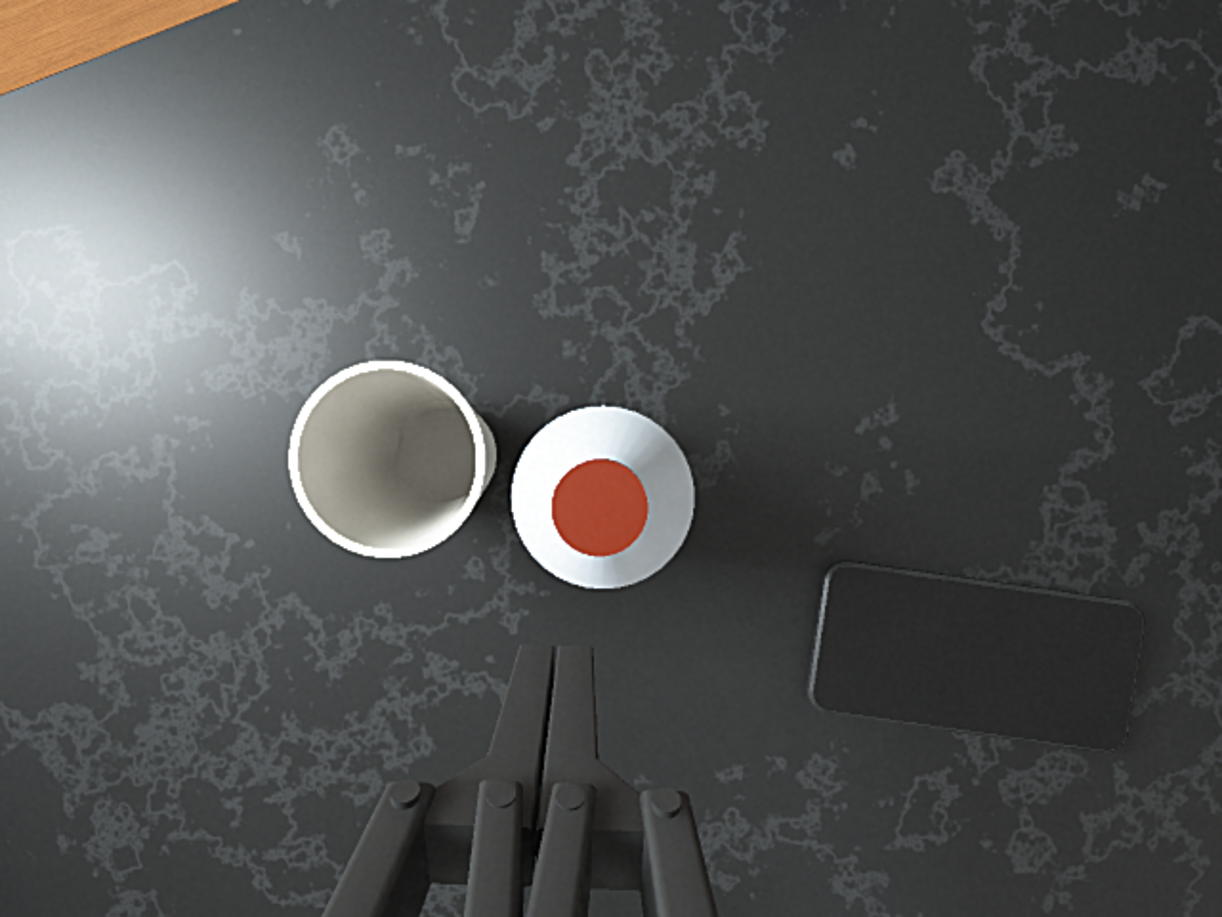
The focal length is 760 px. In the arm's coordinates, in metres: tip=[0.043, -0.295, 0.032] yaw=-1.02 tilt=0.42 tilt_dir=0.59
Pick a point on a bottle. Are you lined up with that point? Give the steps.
Bottle: pixel (602, 497)
Spot straight below the gripper: (584, 576)
Gap right in the picture ~ 0.006 m
Gap up in the picture ~ 0.031 m
Picture right, in the arm's axes = (cos(yaw), sin(yaw)) = (cos(-1.02), sin(-1.02)) = (0.523, -0.852)
Picture up, in the arm's axes = (-sin(yaw), cos(yaw)) = (0.852, 0.523)
Move = gap right * picture right + gap up * picture up = 0.006 * (0.523, -0.852) + 0.031 * (0.852, 0.523) = (0.030, 0.011) m
New position = tip + move = (0.043, -0.295) + (0.030, 0.011) = (0.073, -0.284) m
Length of the move = sqrt(0.030**2 + 0.011**2) = 0.032 m
Lined up (within 0.02 m)? 0.032 >= 0.02, so no
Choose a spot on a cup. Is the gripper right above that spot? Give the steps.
Cup: pixel (390, 459)
Spot straight below the gripper: (584, 576)
Gap right in the picture ~ -0.099 m
Gap up in the picture ~ 0.036 m
Picture right, in the arm's axes = (cos(yaw), sin(yaw)) = (cos(-1.02), sin(-1.02)) = (0.523, -0.852)
Picture up, in the arm's axes = (-sin(yaw), cos(yaw)) = (0.852, 0.523)
Move = gap right * picture right + gap up * picture up = -0.099 * (0.523, -0.852) + 0.036 * (0.852, 0.523) = (-0.021, 0.103) m
New position = tip + move = (0.043, -0.295) + (-0.021, 0.103) = (0.022, -0.192) m
Length of the move = sqrt((-0.021)**2 + 0.103**2) = 0.105 m
Lined up (within 0.02 m)? 0.105 >= 0.02, so no
